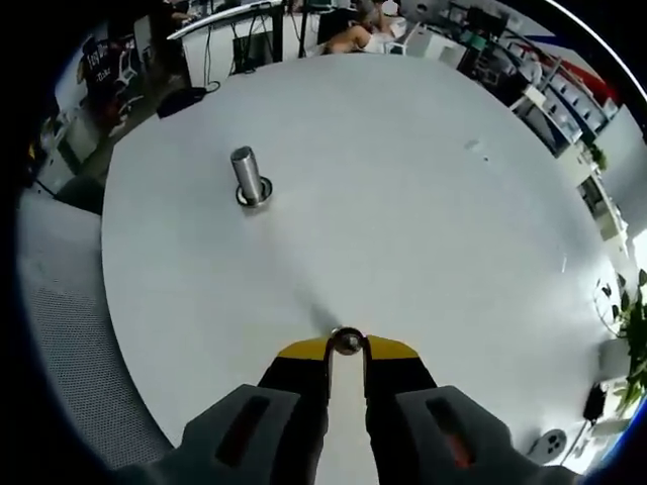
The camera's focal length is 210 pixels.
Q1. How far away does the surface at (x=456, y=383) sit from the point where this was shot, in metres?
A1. 0.145 meters

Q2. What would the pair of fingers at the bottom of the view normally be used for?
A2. They are used for gripping and holding objects.

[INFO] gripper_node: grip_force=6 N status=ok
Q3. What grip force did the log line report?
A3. The log line reported a grip force of 6 N.

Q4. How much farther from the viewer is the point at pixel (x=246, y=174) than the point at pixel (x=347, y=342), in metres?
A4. 0.034 meters

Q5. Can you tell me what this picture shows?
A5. A gripper with yellow-marked fingers pinches a small shiny metal piece above a pale table where a metal cylinder stands, with a cluttered workspace in the background.

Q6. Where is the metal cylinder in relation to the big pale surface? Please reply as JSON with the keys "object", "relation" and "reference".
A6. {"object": "metal cylinder", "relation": "on", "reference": "table"}

